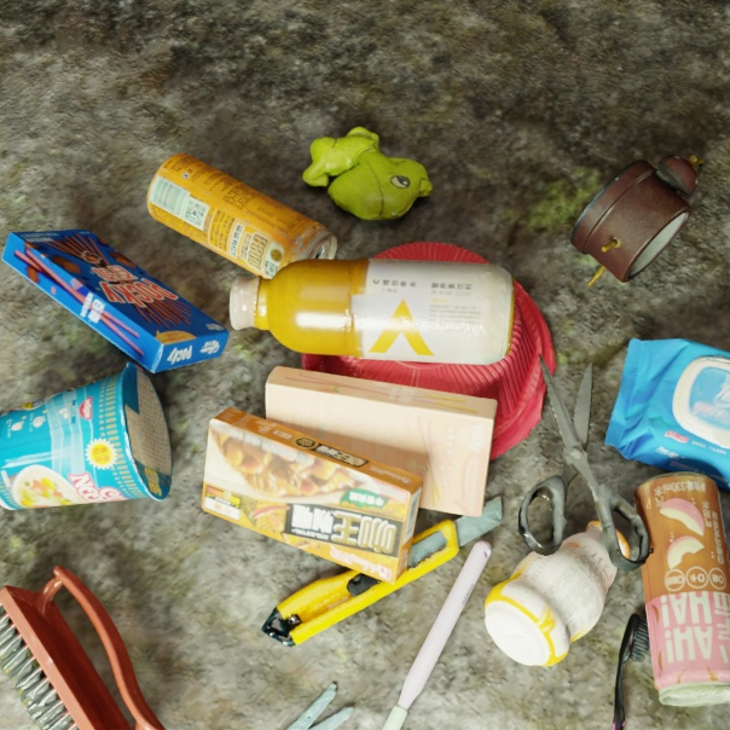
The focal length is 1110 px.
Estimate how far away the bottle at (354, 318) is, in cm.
74.7
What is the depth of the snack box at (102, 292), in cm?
82.9
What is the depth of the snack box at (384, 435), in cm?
76.9
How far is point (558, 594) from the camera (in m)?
0.704
